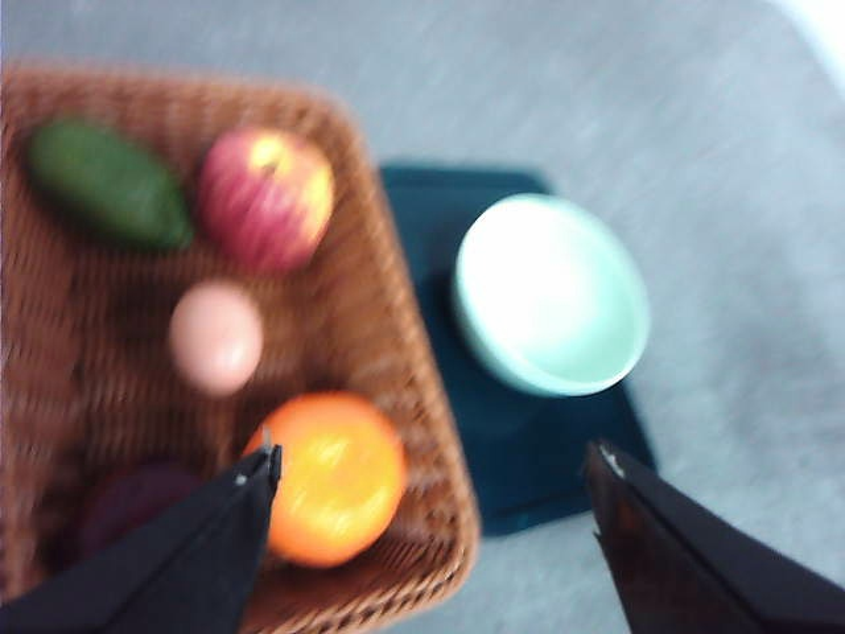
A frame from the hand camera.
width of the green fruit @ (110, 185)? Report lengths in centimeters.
About 4.6 centimeters across.

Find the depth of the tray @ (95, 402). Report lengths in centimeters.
Depth: 29.5 centimeters.

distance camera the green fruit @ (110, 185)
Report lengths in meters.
Estimated at 0.289 meters.

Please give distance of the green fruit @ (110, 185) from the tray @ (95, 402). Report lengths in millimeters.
Straight line: 105 millimeters.

